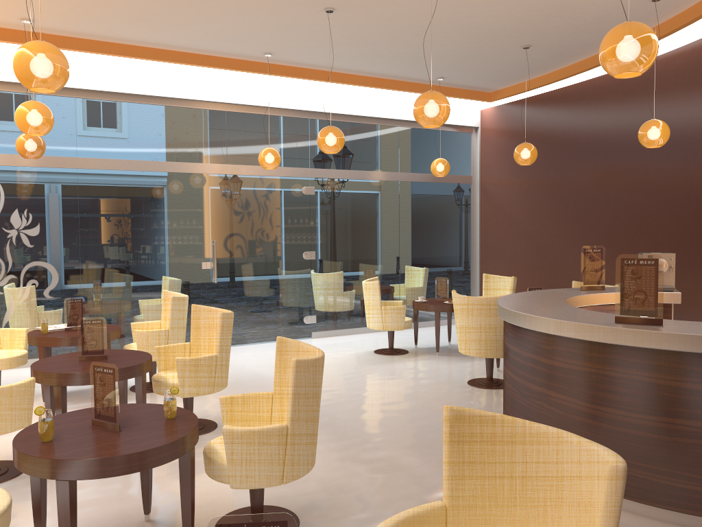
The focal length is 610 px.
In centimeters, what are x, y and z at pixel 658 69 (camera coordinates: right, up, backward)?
(380, 239, -751)

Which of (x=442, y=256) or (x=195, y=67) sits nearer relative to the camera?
(x=195, y=67)

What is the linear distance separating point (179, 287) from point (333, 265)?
243cm

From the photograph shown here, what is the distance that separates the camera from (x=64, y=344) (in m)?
5.82

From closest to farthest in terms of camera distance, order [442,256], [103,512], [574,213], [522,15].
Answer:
[103,512], [522,15], [574,213], [442,256]

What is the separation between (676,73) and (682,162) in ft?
3.48

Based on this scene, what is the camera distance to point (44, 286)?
7.67 m

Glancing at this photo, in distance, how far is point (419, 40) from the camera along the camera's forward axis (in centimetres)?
746

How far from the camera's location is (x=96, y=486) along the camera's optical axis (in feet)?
13.2

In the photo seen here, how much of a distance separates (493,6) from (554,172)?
3623mm

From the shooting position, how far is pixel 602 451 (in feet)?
6.04

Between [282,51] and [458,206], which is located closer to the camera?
[282,51]

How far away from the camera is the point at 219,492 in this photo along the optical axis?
3.90 metres

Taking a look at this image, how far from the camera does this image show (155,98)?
8.22m

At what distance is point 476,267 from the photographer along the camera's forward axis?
1100 centimetres

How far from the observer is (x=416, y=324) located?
28.4 ft

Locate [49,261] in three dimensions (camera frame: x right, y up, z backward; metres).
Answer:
(-3.82, 0.02, -7.68)

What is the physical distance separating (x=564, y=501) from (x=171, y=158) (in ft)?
24.4

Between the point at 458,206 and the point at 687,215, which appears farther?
the point at 458,206

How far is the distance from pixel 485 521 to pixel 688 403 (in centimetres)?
179

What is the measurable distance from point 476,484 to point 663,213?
21.1ft

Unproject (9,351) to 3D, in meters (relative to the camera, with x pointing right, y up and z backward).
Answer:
(-3.51, -0.90, -6.24)

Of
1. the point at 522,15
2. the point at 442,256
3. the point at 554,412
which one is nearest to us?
the point at 554,412
